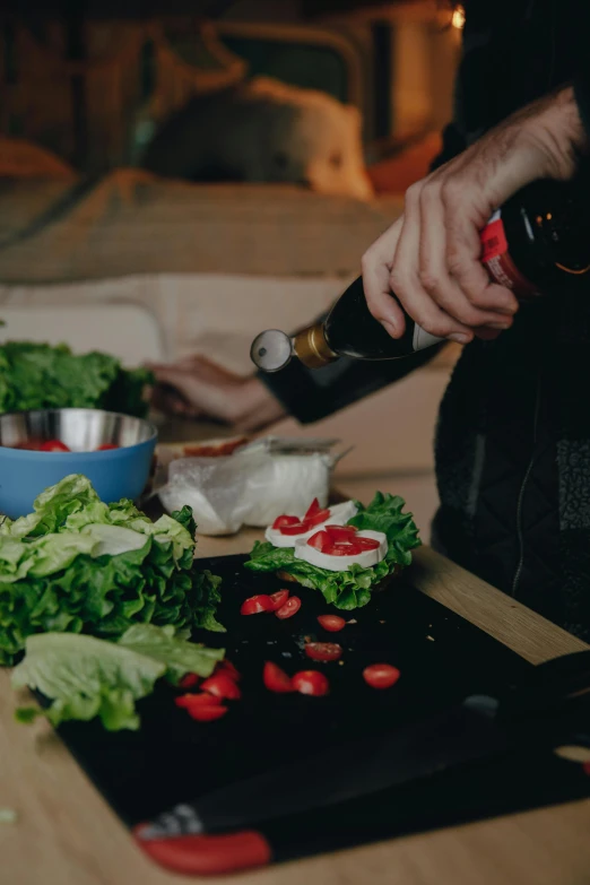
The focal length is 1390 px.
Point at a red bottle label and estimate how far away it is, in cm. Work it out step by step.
Position in the image: (503, 260)
Endpoints: (486, 225), (522, 298)
Span in pixels = √((522 - 486)² + (298 - 225)²) = 81 px
True span ≈ 5.5 cm
Distance = focal length · true span / span in pixels = 1390 · 5.5 / 81 = 94.4 cm
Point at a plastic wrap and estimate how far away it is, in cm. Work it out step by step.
Position in the image: (250, 483)
Endpoints: (162, 501), (340, 456)
Span in pixels = √((340 - 162)² + (501 - 456)²) = 184 px
True span ≈ 16.3 cm
Distance = focal length · true span / span in pixels = 1390 · 16.3 / 184 = 123.1 cm
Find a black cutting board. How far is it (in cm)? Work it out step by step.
Position in the image: (326, 719)
Endpoints: (63, 732), (579, 769)
Span in pixels = √((579 - 63)² + (769 - 732)²) = 517 px
True span ≈ 31.3 cm
Distance = focal length · true span / span in pixels = 1390 · 31.3 / 517 = 84.2 cm
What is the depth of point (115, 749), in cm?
82.0
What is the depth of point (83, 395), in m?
1.405
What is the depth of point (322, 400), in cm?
143.4
